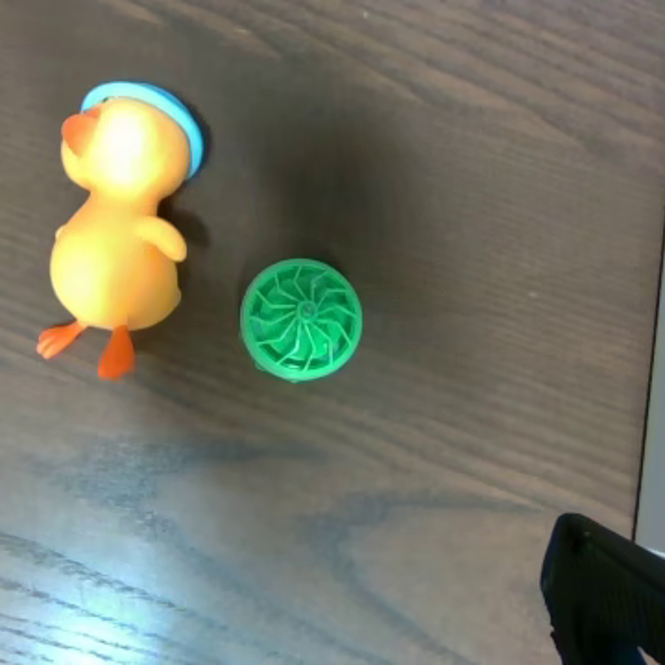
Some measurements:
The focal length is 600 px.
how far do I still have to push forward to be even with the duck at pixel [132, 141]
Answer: 6.9 in
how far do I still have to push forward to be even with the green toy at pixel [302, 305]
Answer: 6.2 in
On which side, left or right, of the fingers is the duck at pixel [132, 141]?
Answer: left
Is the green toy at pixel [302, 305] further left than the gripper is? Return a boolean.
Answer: false
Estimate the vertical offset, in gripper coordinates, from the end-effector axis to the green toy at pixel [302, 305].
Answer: down: 1.1 in
